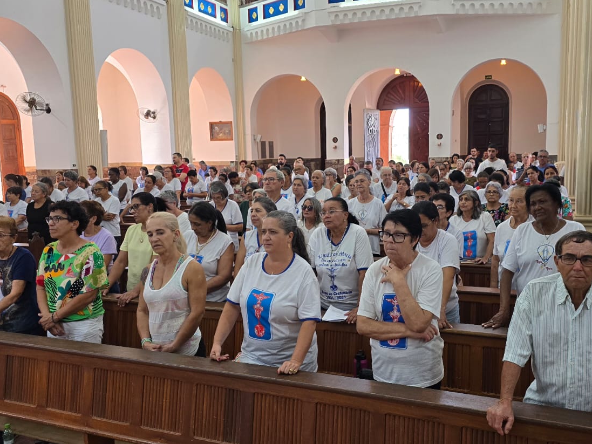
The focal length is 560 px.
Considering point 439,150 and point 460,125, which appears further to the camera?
point 460,125

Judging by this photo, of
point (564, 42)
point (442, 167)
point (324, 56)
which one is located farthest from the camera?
point (324, 56)

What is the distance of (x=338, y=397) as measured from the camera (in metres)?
2.47

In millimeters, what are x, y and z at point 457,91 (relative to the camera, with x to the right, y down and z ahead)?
(5341, -4301, 18344)

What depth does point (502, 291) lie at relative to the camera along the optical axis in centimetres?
359

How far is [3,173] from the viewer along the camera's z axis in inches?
600

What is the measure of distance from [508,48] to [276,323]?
14.2 m

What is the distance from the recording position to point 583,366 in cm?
221

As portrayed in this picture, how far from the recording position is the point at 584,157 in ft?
24.6

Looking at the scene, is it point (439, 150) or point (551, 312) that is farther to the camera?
point (439, 150)

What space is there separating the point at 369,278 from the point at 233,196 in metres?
5.84

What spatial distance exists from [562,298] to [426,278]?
27.6 inches

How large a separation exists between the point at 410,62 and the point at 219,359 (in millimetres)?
14413

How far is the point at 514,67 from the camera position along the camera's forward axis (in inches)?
697

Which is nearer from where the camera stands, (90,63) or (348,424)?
(348,424)

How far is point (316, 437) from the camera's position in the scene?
2.53 m

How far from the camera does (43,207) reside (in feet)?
21.7

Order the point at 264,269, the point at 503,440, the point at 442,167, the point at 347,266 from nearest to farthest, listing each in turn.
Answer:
the point at 503,440 < the point at 264,269 < the point at 347,266 < the point at 442,167

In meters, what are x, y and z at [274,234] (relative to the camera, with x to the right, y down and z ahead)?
(-0.11, 0.07, 2.99)

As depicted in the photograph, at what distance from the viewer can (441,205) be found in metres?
4.90

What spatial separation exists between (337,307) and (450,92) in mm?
12894

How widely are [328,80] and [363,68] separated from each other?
1135 mm

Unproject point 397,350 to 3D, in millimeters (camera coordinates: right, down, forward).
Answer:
(509, 643, 2777)
